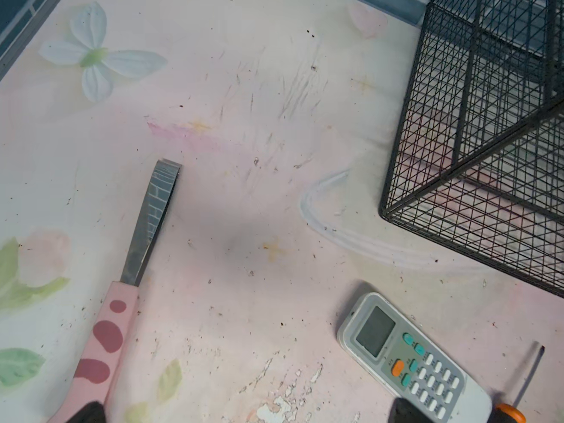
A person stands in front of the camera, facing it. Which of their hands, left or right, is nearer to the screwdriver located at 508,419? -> left
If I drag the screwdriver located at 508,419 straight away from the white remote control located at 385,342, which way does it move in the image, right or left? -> right
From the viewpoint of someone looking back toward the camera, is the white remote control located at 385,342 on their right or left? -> left
